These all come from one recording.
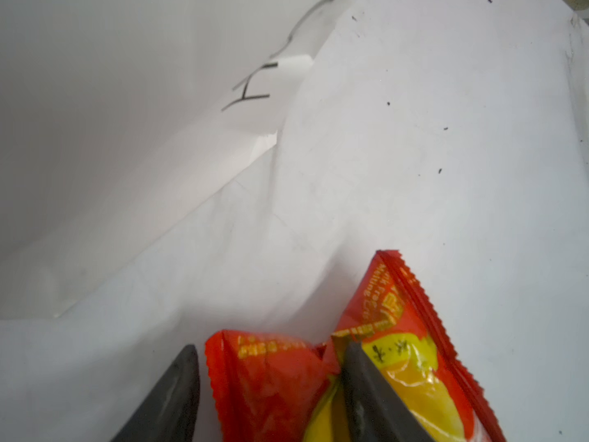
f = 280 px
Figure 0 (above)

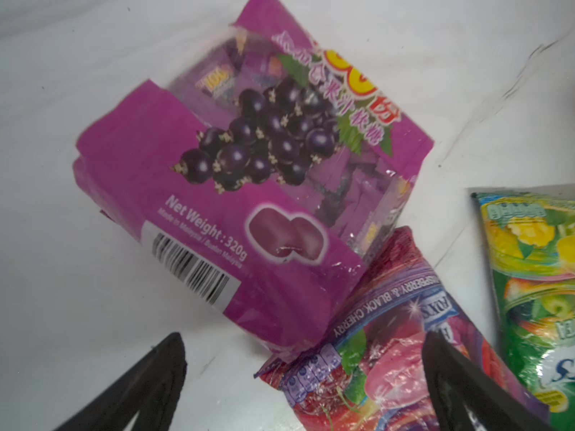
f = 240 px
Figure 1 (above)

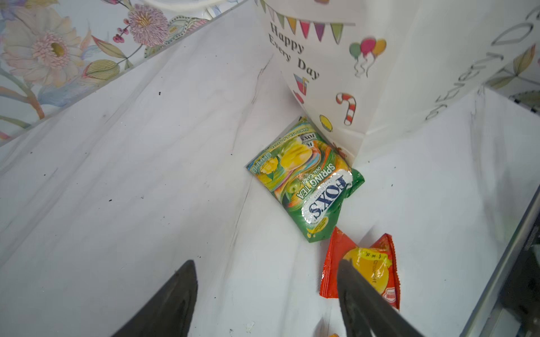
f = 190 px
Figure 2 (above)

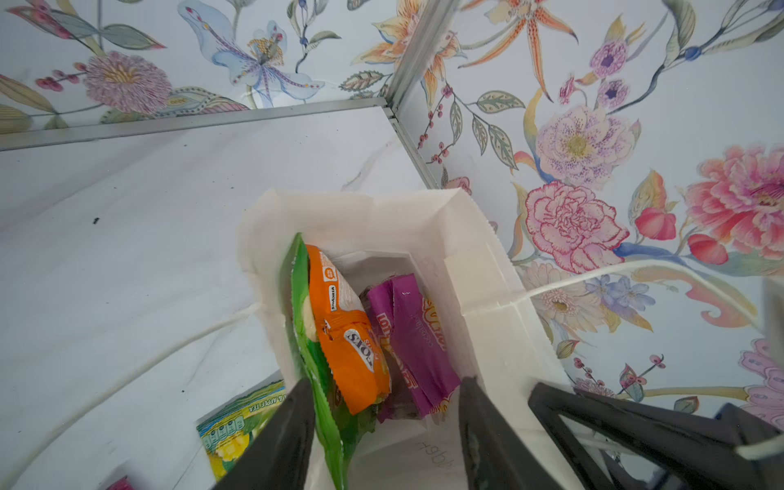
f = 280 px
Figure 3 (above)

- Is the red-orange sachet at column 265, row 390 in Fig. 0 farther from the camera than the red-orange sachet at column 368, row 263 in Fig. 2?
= no
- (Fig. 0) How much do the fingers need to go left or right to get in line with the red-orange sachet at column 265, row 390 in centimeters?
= left 0.2
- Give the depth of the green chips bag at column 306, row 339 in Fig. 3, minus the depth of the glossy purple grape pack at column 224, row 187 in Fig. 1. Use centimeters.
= 8.7
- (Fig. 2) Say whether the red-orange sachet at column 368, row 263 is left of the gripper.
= no
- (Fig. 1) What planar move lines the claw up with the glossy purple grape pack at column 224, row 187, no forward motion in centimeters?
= left 3.6 and up 4.8
